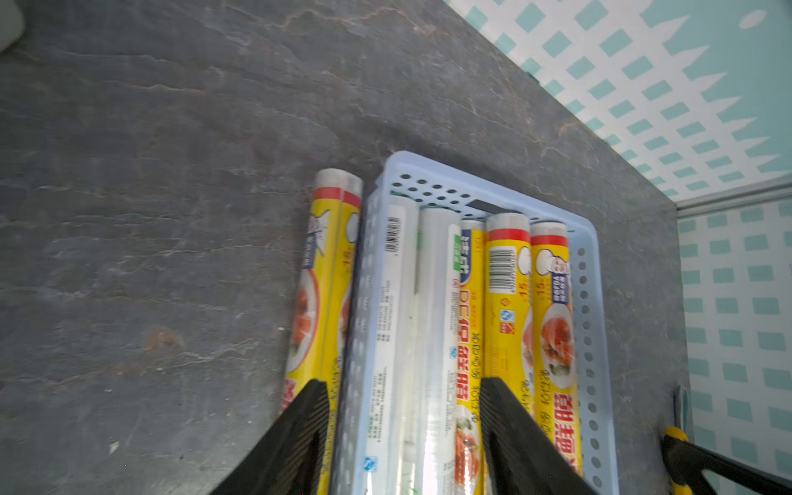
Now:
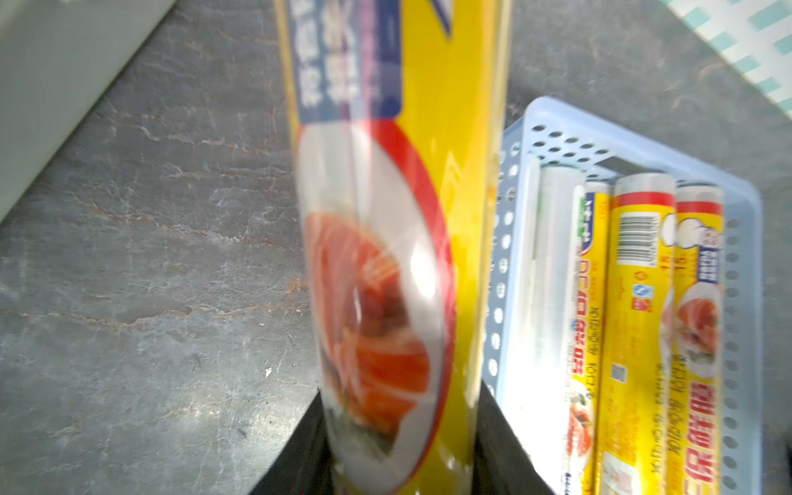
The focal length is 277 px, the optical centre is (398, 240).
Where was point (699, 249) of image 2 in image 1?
[552, 275]
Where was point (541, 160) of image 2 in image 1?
[419, 202]
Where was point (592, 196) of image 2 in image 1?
[468, 232]
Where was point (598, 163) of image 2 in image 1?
[468, 205]
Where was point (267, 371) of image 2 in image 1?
[113, 447]
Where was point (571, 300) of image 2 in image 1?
[450, 329]
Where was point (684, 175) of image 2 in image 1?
[536, 214]
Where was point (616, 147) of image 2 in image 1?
[475, 192]
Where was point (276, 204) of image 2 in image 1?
[136, 252]
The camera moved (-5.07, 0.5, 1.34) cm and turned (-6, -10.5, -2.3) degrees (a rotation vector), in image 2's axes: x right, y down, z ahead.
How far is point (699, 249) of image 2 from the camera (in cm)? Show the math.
Match in image 1: (552, 275)
Lens distortion: small
Corrected for the turn = (552, 275) rotated by (6, 10.5, 2.3) degrees = (624, 256)
Disparity in x = 624 - 699 = -75 px
Pixels from centre = 624 - 398 = 226 px
Depth = (focal length × move right - pixels from centre × move ahead) / disparity = (277 × (-5.07) - 226 × 1.34) / (-75) = (-1404.39 - 302.84) / (-75) = -1707.23 / (-75) = 22.8 cm
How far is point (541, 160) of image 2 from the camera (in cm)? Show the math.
Match in image 1: (419, 202)
Lens distortion: small
Corrected for the turn = (419, 202) rotated by (6, 10.5, 2.3) degrees = (475, 172)
Disparity in x = 475 - 541 = -66 px
Pixels from centre = 475 - 398 = 77 px
Depth = (focal length × move right - pixels from centre × move ahead) / disparity = (277 × (-5.07) - 77 × 1.34) / (-66) = (-1404.39 - 103.18) / (-66) = -1507.57 / (-66) = 22.8 cm
